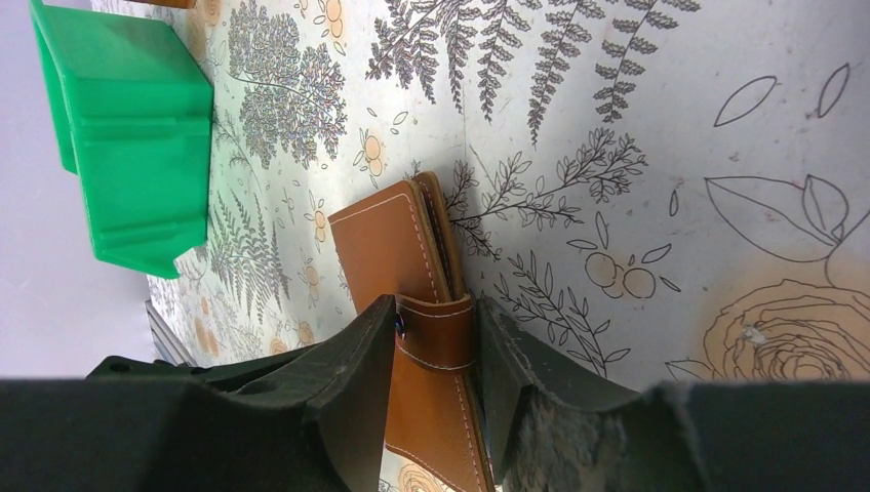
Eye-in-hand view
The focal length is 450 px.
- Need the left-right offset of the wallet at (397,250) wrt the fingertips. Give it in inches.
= left by 0.5
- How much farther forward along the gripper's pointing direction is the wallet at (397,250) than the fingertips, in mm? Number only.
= 13
